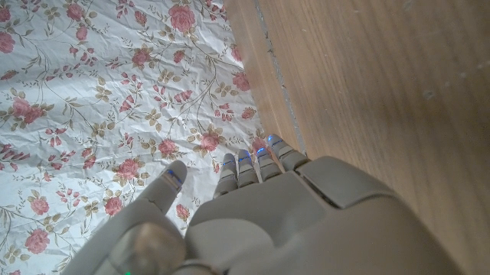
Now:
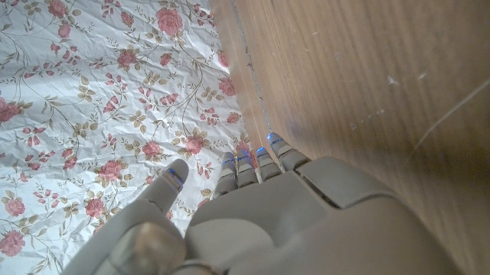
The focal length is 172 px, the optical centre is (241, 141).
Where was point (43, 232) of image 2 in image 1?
[66, 230]
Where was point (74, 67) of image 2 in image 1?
[91, 68]
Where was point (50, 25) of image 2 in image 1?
[69, 29]
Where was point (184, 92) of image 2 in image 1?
[198, 88]
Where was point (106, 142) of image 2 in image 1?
[123, 141]
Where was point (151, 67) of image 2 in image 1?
[165, 65]
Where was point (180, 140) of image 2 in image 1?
[195, 138]
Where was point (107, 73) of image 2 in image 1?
[123, 73]
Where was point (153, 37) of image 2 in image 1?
[166, 35]
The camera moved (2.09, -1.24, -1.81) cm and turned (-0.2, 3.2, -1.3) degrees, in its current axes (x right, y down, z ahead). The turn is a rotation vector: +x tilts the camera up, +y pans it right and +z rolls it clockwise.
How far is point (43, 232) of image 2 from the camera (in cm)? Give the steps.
Match in image 1: (66, 230)
Lens distortion: small, but non-square pixels can throw off triangulation
Depth by eye ≈ 46.3 cm
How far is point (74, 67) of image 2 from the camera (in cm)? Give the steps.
Match in image 1: (91, 68)
Lens distortion: small, but non-square pixels can throw off triangulation
Depth by eye ≈ 51.5 cm
